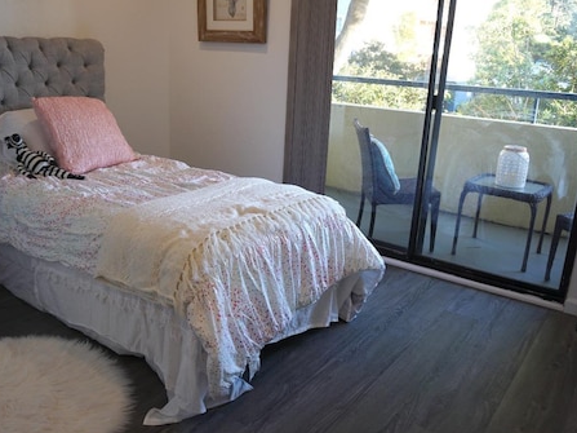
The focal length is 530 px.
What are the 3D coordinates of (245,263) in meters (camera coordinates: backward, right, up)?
(-2.11, -0.17, -0.18)

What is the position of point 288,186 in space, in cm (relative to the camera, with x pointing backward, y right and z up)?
(-273, 0, 15)

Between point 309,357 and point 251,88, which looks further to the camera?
point 251,88

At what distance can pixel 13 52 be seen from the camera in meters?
3.12

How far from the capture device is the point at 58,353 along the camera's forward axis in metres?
2.34

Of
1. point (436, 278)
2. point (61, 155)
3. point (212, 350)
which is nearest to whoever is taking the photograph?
point (212, 350)

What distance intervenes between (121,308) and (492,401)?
1607 millimetres

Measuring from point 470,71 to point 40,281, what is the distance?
2658 mm

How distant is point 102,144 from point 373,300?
1.84 metres

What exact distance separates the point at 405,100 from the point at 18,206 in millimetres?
2372

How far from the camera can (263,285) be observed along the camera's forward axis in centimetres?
217

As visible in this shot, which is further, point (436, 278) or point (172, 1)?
point (172, 1)

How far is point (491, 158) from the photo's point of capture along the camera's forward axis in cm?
329

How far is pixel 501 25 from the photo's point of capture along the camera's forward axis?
9.96 feet

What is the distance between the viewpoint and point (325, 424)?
2062 millimetres

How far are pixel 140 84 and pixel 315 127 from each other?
1500 millimetres

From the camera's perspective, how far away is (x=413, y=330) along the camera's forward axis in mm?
2808

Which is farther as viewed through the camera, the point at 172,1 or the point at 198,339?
the point at 172,1

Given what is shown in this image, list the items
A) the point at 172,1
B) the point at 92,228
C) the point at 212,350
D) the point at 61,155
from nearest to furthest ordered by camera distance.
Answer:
the point at 212,350
the point at 92,228
the point at 61,155
the point at 172,1

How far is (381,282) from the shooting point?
3365mm

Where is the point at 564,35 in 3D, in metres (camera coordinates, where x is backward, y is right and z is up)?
(-2.87, 1.44, 0.95)

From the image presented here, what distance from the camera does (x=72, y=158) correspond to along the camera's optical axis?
9.68 feet

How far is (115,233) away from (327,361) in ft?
3.65
